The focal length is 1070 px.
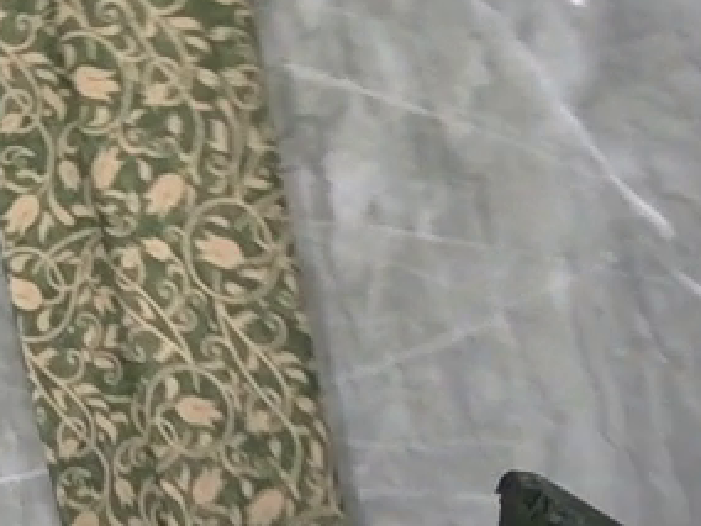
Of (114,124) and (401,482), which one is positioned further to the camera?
(401,482)

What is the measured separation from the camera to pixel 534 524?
131 millimetres

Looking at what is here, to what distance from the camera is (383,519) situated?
0.209 meters

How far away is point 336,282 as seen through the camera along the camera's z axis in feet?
0.662

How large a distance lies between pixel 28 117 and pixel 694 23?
119 millimetres

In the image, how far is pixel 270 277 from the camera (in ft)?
0.625

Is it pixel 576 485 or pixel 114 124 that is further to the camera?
pixel 576 485

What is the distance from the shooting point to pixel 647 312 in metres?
0.209

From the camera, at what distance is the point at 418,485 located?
0.208m

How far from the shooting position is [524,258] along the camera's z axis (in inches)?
8.07

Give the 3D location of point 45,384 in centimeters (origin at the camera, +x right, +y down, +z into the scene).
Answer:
(-5.7, 2.3, 19.5)

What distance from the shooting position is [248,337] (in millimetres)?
192

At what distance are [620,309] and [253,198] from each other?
73mm

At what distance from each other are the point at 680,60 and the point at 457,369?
0.222ft

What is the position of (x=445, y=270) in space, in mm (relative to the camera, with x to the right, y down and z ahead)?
(17, 2, 203)

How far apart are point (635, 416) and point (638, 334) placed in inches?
0.63

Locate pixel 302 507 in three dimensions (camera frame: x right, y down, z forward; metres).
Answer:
(-0.009, 0.046, 0.201)

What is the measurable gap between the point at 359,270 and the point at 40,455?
70mm

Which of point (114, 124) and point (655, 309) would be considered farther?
point (655, 309)

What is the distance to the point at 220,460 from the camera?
198mm
